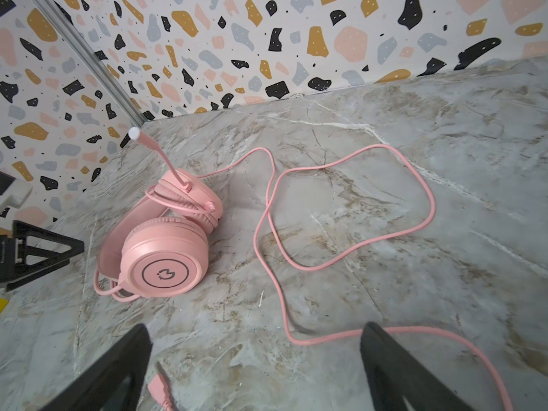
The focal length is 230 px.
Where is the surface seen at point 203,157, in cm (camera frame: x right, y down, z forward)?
(-15.3, -9.8, 48.7)

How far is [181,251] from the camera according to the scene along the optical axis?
24.3 centimetres

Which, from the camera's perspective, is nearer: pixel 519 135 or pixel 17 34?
pixel 519 135

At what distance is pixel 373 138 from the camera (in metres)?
0.354

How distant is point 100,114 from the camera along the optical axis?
68.0 cm

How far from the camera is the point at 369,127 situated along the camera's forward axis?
36.9cm

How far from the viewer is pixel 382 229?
268 millimetres

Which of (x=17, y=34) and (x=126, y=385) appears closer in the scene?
(x=126, y=385)

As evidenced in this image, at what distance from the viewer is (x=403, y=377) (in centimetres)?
7.2

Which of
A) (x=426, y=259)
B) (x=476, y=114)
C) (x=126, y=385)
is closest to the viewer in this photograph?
(x=126, y=385)

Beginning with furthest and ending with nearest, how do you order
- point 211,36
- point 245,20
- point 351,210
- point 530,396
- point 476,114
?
point 211,36 → point 245,20 → point 476,114 → point 351,210 → point 530,396

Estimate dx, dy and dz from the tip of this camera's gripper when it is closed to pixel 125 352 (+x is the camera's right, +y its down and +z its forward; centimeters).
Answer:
(-4.1, -0.3, -2.0)

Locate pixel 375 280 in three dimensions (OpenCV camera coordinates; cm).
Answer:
(10.0, 7.0, 24.0)

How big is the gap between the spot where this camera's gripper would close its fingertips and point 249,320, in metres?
0.175

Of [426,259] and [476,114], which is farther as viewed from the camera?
[476,114]

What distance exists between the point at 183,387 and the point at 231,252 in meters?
0.145

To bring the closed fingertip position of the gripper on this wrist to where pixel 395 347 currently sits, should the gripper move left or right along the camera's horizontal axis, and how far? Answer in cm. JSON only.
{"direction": "right", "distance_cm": 4.9}

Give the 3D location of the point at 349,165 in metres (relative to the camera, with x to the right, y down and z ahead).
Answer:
(0.106, -0.054, 0.339)

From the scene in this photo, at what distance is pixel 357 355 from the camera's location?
0.684 ft

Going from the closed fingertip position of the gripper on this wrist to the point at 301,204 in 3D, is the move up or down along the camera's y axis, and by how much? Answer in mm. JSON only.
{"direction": "up", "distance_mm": 51}

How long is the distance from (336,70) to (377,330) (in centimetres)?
49.4

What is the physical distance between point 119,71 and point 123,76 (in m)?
0.014

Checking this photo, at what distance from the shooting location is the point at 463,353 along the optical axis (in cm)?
19.0

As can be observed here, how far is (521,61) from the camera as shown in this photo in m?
0.350

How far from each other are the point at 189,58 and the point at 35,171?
0.493 m

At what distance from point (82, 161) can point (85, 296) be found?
0.473 meters

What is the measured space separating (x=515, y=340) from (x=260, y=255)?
0.734 feet
